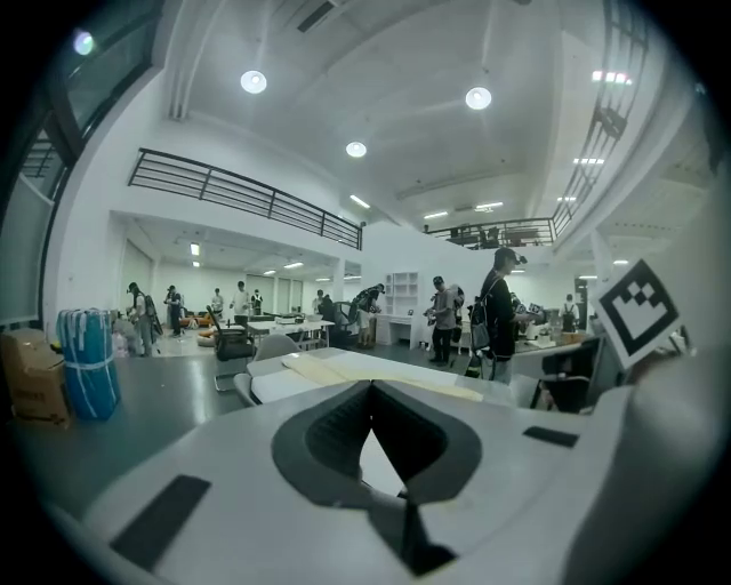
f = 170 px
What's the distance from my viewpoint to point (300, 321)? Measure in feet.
7.8 ft
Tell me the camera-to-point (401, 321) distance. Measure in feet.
13.6 ft
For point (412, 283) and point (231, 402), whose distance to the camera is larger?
point (412, 283)
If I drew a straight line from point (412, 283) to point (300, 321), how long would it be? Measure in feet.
9.8 ft
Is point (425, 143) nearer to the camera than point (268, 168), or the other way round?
point (268, 168)
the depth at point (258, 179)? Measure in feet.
10.9 ft
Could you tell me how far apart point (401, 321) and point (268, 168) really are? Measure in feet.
17.0 ft
